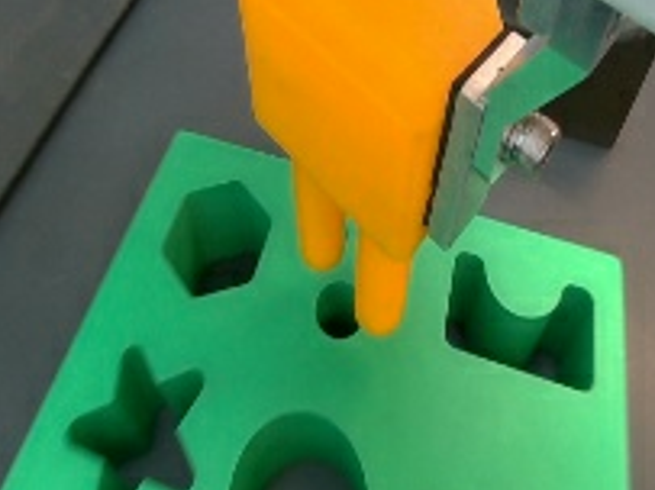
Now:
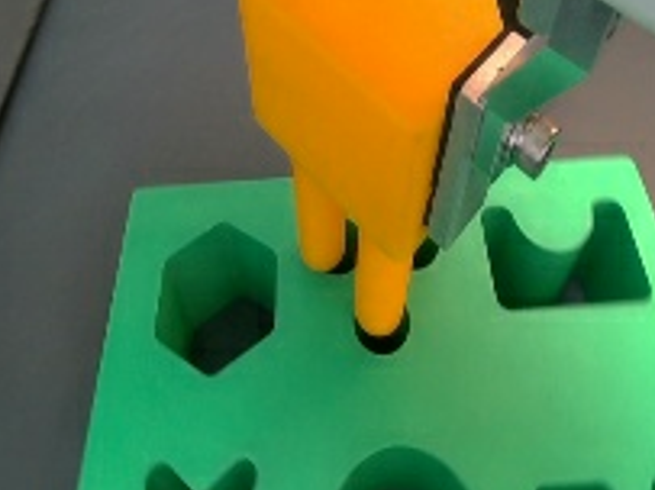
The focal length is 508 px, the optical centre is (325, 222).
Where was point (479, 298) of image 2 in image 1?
[430, 325]
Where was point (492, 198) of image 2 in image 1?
[470, 241]
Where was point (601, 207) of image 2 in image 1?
[575, 293]
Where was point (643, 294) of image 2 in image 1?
[585, 386]
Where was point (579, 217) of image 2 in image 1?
[549, 293]
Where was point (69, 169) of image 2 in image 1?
[148, 98]
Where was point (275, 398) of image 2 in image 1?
[236, 334]
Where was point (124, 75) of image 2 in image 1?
[210, 35]
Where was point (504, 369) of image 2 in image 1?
[431, 392]
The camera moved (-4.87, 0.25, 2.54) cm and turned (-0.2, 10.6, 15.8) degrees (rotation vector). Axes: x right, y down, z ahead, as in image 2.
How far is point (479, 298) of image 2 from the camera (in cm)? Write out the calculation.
In image 1: (430, 325)
Lens distortion: small, but non-square pixels can throw off triangulation
Depth by eye: about 19.8 cm
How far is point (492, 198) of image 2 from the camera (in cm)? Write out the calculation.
In image 1: (470, 241)
Lens distortion: small
Without the rotation = (470, 241) rotated by (0.2, -10.6, -15.8) degrees = (373, 212)
Shift in x = 373 - 492 = -119 px
Pixels from centre = 373 - 325 = 48 px
Depth = (focal length * move right - pixels from centre * move ahead) / shift = (508 * (-4.87) - 48 * 2.54) / (-119) = (-2473.96 - 121.92) / (-119) = -2595.88 / (-119) = 21.8 cm
